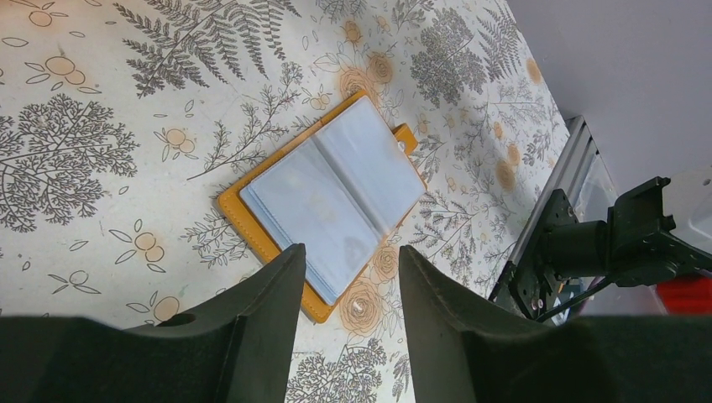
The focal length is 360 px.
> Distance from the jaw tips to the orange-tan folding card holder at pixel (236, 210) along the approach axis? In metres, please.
0.052 metres
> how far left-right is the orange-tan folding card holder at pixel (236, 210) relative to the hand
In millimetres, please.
69 millimetres left
